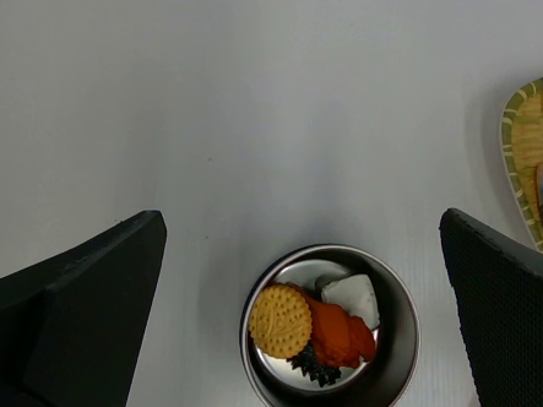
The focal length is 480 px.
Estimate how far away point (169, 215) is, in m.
0.369
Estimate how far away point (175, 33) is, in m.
0.397
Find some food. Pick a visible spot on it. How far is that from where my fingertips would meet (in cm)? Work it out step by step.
Where the fingertips would meet: at (298, 222), depth ≈ 14.9 cm
Food: at (280, 321), depth ≈ 32.3 cm
Forward = object depth − fingertip depth = 32.3 − 14.9 = 17.4 cm
Right of the fingertips ≈ -1.1 cm
Down from the fingertips ≈ 9.0 cm
Straight-line distance = √(forward² + right² + down²) = √(17.4² + (-1.1)² + 9.0²) = 19.6 cm
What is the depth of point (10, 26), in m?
0.380
